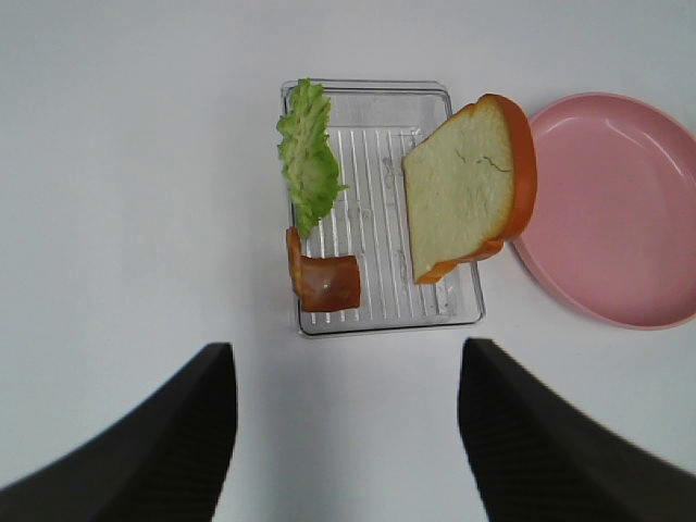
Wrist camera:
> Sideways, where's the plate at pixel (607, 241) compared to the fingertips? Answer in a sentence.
The lateral shift required before the jaws line up with the plate at pixel (607, 241) is 229 millimeters to the right.
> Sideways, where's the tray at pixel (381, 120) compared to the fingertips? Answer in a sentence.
The lateral shift required before the jaws line up with the tray at pixel (381, 120) is 35 millimeters to the right.
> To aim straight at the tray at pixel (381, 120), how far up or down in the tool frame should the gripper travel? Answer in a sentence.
In the end effector frame, the vertical misalignment between the approach axis and the tray at pixel (381, 120) is 4 millimeters up.
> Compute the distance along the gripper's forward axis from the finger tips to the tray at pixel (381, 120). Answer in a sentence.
The remaining forward travel before the fingers are even with the tray at pixel (381, 120) is 361 millimeters.
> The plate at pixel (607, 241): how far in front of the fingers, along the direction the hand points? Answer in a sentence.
Counting only the direction the gripper points, the plate at pixel (607, 241) is ahead of the jaw tips by 328 millimeters.
